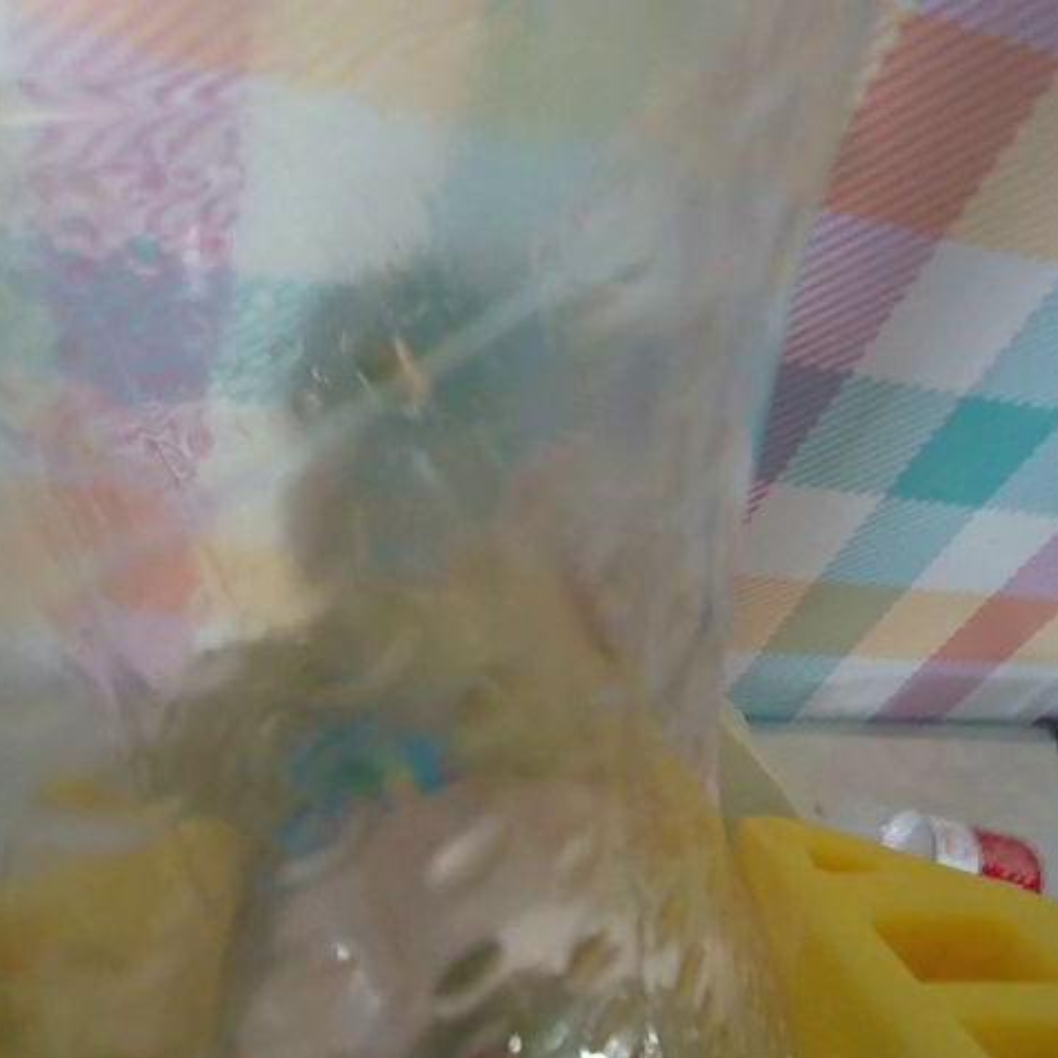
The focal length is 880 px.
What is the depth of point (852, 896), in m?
0.07
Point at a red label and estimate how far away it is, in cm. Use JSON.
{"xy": [1005, 856], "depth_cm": 64.8}
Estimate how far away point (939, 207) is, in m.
0.44
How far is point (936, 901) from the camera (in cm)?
7.1
